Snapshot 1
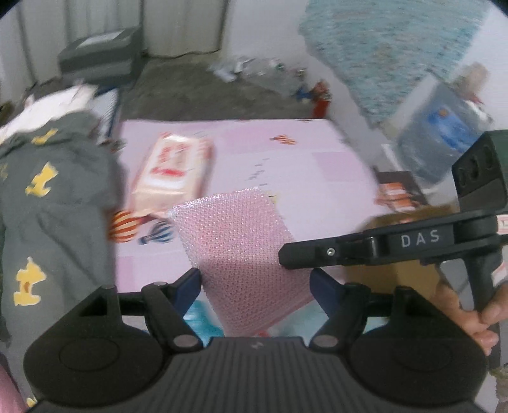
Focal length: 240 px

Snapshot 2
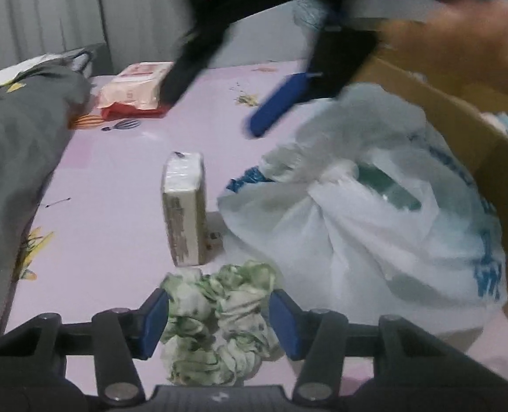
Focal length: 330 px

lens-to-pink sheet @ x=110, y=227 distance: 27 centimetres
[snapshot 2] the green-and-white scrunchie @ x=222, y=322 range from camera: 18 centimetres
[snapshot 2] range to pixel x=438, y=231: 16 centimetres
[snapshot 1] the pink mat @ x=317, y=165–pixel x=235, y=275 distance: 44 centimetres
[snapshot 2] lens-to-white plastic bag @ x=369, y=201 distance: 19 centimetres
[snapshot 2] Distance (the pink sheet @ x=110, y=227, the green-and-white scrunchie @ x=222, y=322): 15 centimetres
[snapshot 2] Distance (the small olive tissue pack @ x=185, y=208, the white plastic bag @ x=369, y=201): 12 centimetres
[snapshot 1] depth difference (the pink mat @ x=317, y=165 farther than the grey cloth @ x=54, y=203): 26 centimetres
